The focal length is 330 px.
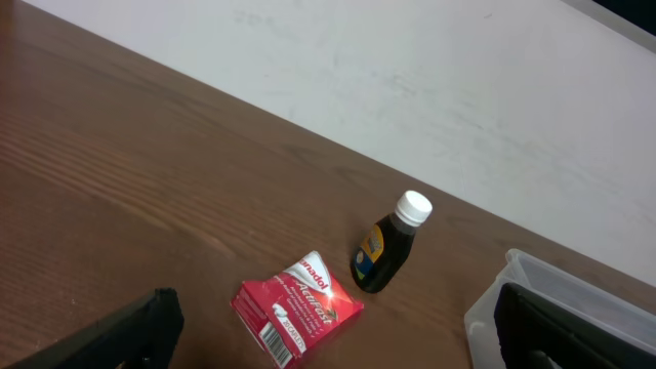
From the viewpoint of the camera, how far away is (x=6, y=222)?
0.250 meters

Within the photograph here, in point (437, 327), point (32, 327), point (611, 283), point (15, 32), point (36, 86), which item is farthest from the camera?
point (611, 283)

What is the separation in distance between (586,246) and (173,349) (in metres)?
0.824

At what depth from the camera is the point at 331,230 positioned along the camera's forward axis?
1.335ft

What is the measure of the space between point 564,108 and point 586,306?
35.3cm

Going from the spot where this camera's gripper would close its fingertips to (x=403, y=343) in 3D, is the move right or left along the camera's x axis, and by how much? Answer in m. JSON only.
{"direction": "right", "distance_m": 0.070}

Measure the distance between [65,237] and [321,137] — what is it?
418 millimetres

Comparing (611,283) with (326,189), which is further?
(611,283)

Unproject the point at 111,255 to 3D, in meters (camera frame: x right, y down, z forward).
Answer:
(-0.175, 0.056, 0.263)

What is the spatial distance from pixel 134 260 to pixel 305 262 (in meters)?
0.140

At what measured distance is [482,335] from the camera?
328 millimetres

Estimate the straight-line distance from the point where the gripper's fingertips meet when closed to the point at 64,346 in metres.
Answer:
0.059

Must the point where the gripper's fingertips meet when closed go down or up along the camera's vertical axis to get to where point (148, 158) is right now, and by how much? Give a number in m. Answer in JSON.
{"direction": "up", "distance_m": 0.064}

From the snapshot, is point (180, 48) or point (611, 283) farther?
point (611, 283)

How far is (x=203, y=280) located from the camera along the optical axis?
280 mm

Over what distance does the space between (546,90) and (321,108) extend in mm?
373

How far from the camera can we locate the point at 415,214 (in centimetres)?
30.4

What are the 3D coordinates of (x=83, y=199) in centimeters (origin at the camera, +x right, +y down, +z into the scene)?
(-22.1, 1.2, 29.5)

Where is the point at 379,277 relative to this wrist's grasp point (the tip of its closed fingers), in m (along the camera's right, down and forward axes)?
(0.050, 0.058, 0.239)

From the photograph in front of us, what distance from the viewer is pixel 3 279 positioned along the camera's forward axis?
0.718 feet

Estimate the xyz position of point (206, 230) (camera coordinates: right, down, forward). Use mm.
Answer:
(-122, 44, 326)

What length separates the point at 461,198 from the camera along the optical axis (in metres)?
0.651

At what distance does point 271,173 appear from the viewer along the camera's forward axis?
449 millimetres

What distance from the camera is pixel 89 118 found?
1.266ft

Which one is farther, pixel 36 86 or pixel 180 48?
pixel 180 48

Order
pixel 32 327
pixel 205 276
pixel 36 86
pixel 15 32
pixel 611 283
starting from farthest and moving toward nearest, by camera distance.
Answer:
pixel 611 283
pixel 15 32
pixel 36 86
pixel 205 276
pixel 32 327

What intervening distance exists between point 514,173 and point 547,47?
21.9 centimetres
